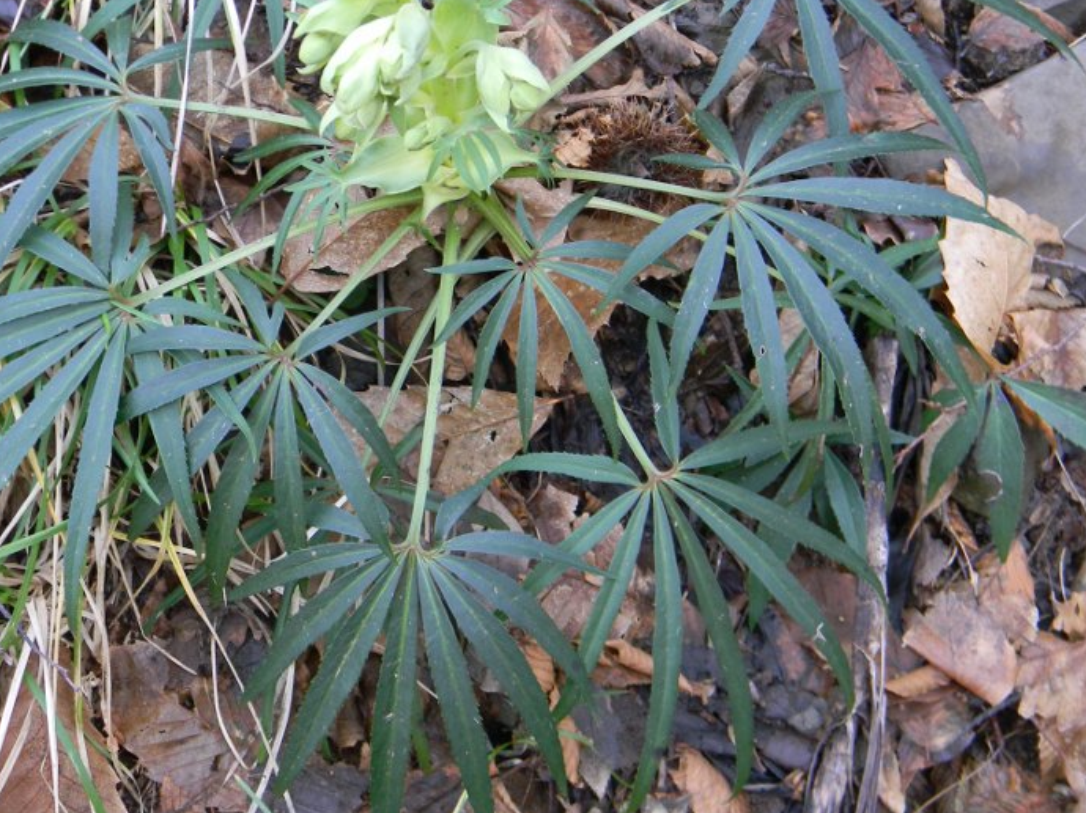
width of the curled dry leaf at pixel (x=989, y=263)?
around 0.043 m
How wide must the gripper open to fit around the green stem at pixel (x=433, y=384)?
around 0.004 m
Which is nearer to us in this shot, the bell-shaped green flower at pixel (x=375, y=68) or the curled dry leaf at pixel (x=989, y=263)?
the bell-shaped green flower
Not the length, the width: how wide is the bell-shaped green flower at pixel (x=375, y=68)?
around 0.024 m
How long does the bell-shaped green flower at pixel (x=375, y=68) measure from end to end?
around 0.042 m
What depth does the camera see the green stem at pixel (x=433, y=384) at?
around 0.417 m
